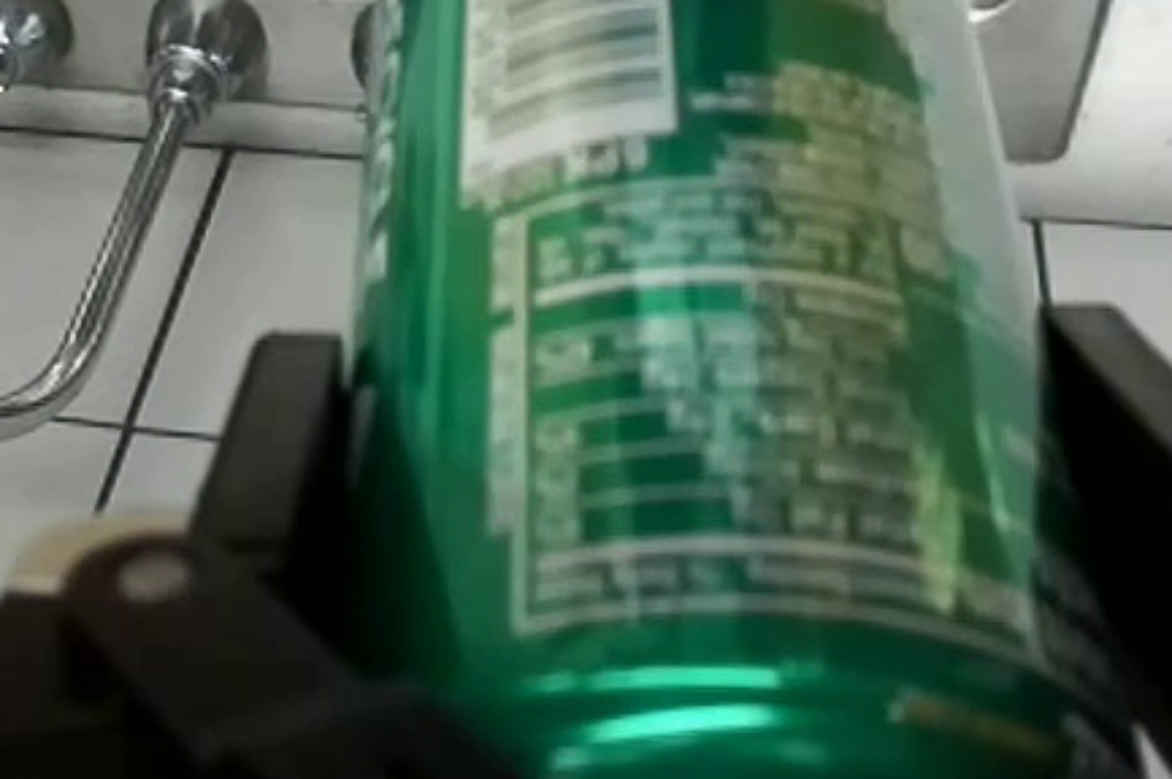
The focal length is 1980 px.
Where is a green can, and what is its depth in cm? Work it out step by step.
Location: (718, 315)
Edges: (354, 358), (1034, 305)
Size in pixels = sqrt((1034 - 354)^2 + (358 - 305)^2) = 682 px
True size ≈ 5.1 cm
Distance from the camera = focal length * true size / size in pixels = 1980 * 5.1 / 682 = 14.8 cm
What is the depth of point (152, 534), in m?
0.127
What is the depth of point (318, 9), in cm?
94.9
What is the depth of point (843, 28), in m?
0.157
